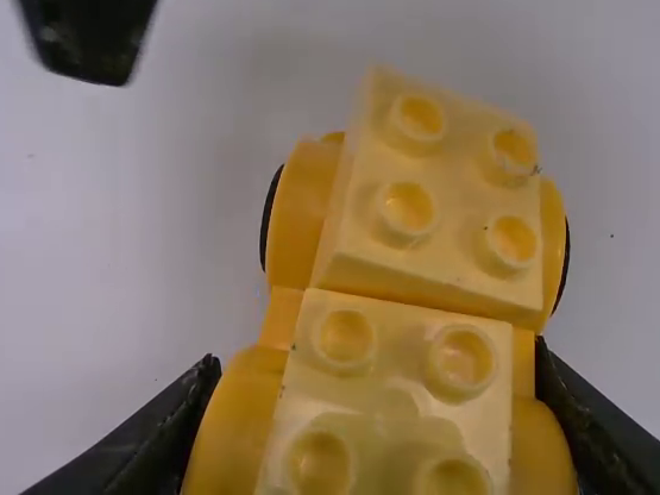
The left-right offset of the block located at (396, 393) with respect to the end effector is 0.5 cm to the right.
